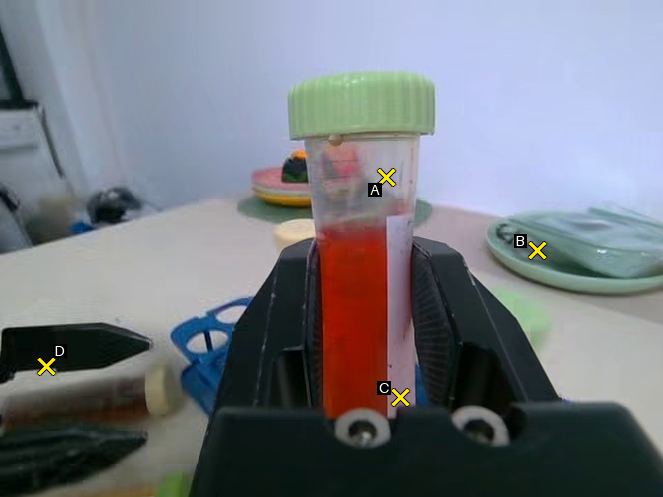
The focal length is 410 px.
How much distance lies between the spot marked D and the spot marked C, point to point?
Approximately 21.2 cm
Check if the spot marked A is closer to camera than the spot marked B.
Yes
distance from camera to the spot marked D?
Approximately 22.4 cm
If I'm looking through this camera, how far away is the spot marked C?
Approximately 10.8 cm
